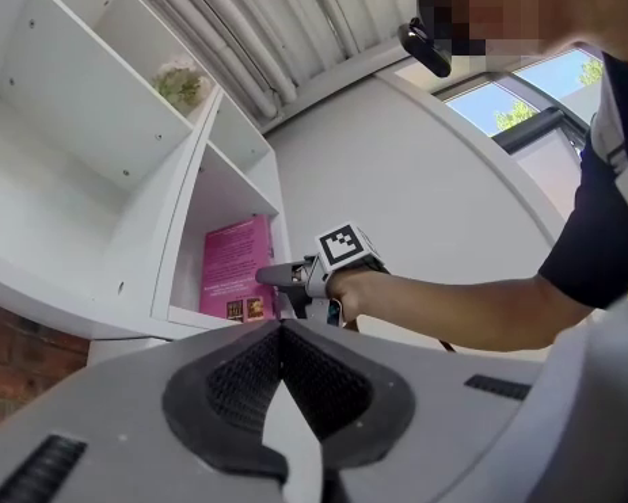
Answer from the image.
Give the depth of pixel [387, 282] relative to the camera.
Roughly 27.4 centimeters
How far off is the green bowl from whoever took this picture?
I can't see the green bowl here.
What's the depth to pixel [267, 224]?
Roughly 44.8 centimeters
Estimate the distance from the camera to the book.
Roughly 40.2 centimeters
